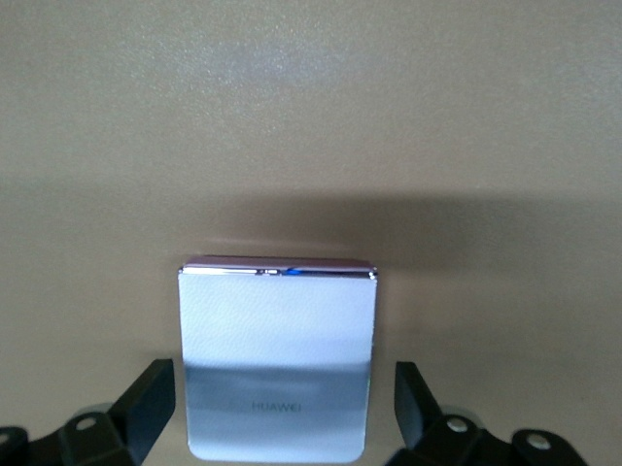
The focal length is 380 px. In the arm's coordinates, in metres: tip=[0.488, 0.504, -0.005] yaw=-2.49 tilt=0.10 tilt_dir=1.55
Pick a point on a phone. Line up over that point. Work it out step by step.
Phone: at (277, 330)
Where the gripper would land: (288, 371)
Gap right in the image ≈ -0.001 m
Gap up in the image ≈ 0.028 m
Image right, in the arm's axes = (cos(yaw), sin(yaw)) = (cos(-2.49), sin(-2.49)) = (-0.795, -0.606)
Image up, in the arm's axes = (-sin(yaw), cos(yaw)) = (0.606, -0.795)
Move = gap right · image right + gap up · image up = -0.001 · (-0.795, -0.606) + 0.028 · (0.606, -0.795) = (0.018, -0.022) m
Target = tip + move = (0.488, 0.504) + (0.018, -0.022) = (0.506, 0.482) m
Distance to move = √(0.018² + (-0.022)²) = 0.028 m
Lined up before moving (within 0.02 m)? 0.028 ≥ 0.02, so no
